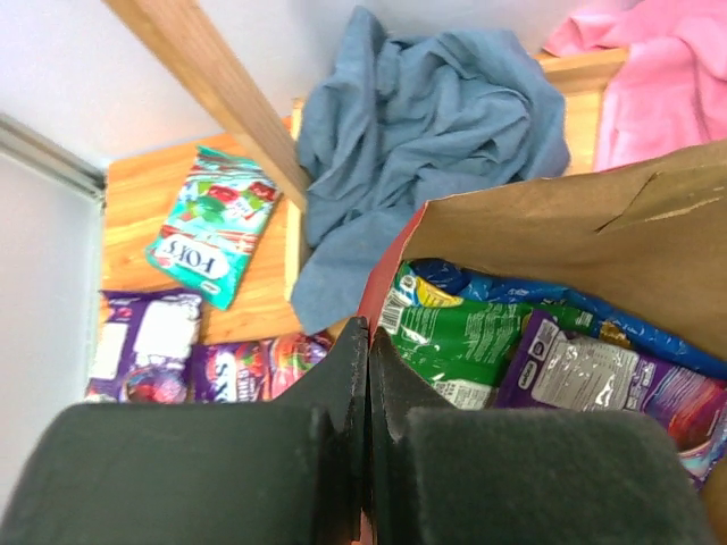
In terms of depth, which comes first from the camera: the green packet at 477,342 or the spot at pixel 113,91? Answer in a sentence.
From the camera's viewpoint, the closer of the green packet at 477,342 and the spot at pixel 113,91 is the green packet at 477,342.
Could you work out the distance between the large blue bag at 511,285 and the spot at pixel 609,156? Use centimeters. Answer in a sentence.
The distance of the large blue bag at 511,285 from the spot at pixel 609,156 is about 22.8 cm.
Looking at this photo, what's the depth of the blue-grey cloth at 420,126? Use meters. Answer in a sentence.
In camera coordinates, the blue-grey cloth at 420,126 has a depth of 0.429 m.
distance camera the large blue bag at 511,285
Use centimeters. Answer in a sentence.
Looking through the camera, the large blue bag at 511,285 is about 32.9 cm away.
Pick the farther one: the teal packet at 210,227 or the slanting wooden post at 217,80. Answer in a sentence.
When the teal packet at 210,227 and the slanting wooden post at 217,80 are compared by camera distance, the farther is the teal packet.
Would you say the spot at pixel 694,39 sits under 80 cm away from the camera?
yes
